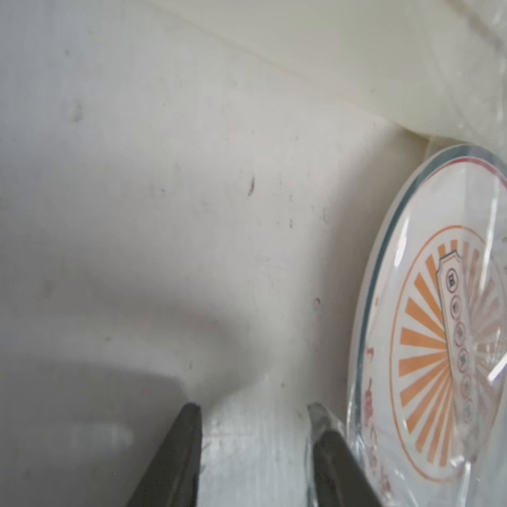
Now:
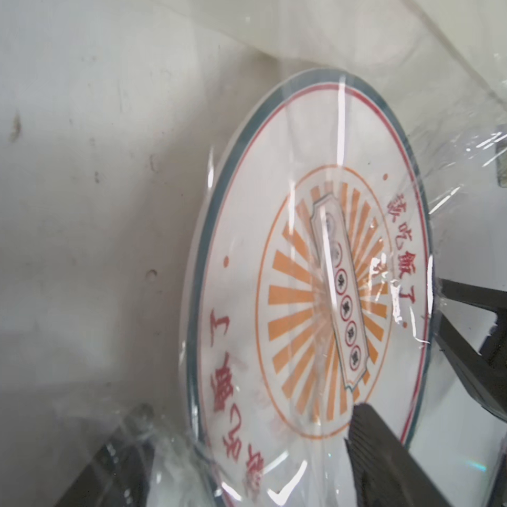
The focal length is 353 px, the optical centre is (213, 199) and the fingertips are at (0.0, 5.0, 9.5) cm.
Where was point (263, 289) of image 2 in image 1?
[397, 330]
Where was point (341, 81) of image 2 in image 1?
[483, 156]
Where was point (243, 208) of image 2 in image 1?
[393, 259]
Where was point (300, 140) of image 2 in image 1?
[437, 202]
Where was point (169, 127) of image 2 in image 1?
[336, 188]
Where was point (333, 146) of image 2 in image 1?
[461, 209]
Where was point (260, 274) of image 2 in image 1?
[395, 316]
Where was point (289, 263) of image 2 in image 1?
[418, 310]
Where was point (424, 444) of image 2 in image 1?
out of view
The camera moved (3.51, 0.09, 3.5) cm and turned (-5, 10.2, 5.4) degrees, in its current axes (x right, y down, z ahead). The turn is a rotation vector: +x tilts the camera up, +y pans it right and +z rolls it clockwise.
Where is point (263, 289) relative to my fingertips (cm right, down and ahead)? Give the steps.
In image 1: (397, 330)
Lens distortion: small
Corrected for the turn = (397, 330) rotated by (5, -10.2, -5.4) degrees = (329, 275)
Parallax in x = 329 - 263 = 66 px
Pixels from centre = 329 - 213 = 116 px
Depth = (focal length × move right - pixels from centre × move ahead) / parallax = (353 × 3.51 - 116 × 3.5) / 66 = (1239.03 - 406) / 66 = 833.03 / 66 = 12.6 cm
Right of the camera ≈ 1.8 cm
Down from the camera ≈ 3.0 cm
Offset = (right, down, depth) - fingertips = (1.8, 3.0, 12.6) - (0.0, 5.0, 9.5) = (1.8, -2.0, 3.1) cm
Is that point where the fingertips would close? no
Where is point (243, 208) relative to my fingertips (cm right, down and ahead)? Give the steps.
In image 1: (393, 259)
Lens distortion: small
Corrected for the turn = (393, 259) rotated by (5, -10.2, -5.4) degrees = (322, 212)
Parallax in x = 322 - 243 = 79 px
Pixels from centre = 322 - 213 = 109 px
Depth = (focal length × move right - pixels from centre × move ahead) / parallax = (353 × 3.51 - 109 × 3.5) / 79 = (1239.03 - 381.5) / 79 = 857.53 / 79 = 10.9 cm
Right of the camera = (x - centre x) × depth / focal length = (243 - 213) × 10.9 / 353 = 0.9 cm
Down from the camera = (y - centre y) × depth / focal length = (208 - 199) × 10.9 / 353 = 0.3 cm
Offset = (right, down, depth) - fingertips = (0.9, 0.3, 10.9) - (0.0, 5.0, 9.5) = (0.9, -4.7, 1.4) cm
Is that point where the fingertips would close? no
